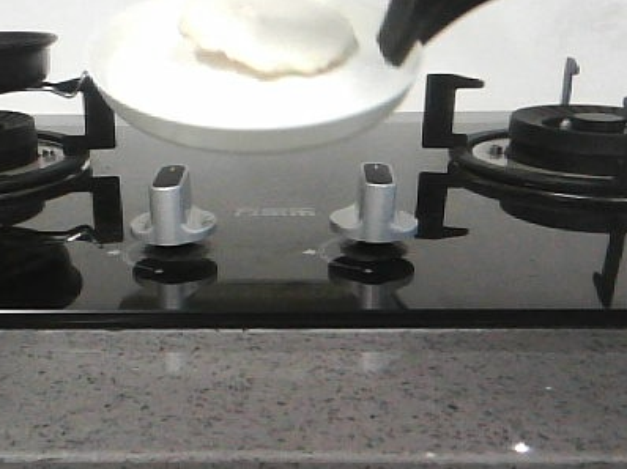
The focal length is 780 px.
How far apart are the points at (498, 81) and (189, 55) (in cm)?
43.6
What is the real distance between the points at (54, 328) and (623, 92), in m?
0.677
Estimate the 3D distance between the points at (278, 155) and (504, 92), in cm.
23.5
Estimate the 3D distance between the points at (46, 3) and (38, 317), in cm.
54.9
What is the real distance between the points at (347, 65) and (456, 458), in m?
0.280
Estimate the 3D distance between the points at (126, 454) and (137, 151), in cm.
61.5
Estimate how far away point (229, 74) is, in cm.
42.7
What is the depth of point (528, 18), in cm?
74.8
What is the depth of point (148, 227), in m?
0.349
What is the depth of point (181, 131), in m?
0.364
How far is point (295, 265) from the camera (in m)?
0.845
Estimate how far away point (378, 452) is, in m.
0.231
